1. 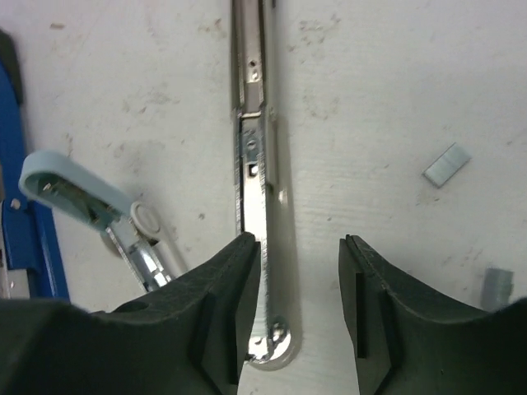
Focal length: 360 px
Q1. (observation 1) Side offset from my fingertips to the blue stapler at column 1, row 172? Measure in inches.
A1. Left: 7.6 inches.

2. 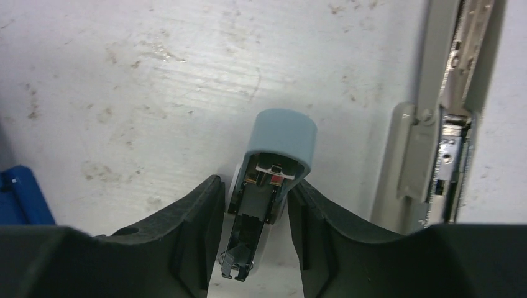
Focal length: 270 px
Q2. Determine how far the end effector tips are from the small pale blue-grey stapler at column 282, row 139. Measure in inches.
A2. 2.3 inches.

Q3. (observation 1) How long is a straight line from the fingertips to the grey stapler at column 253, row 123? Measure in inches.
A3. 3.4 inches.

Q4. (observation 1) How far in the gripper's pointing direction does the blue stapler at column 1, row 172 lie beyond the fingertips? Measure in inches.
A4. 3.0 inches.

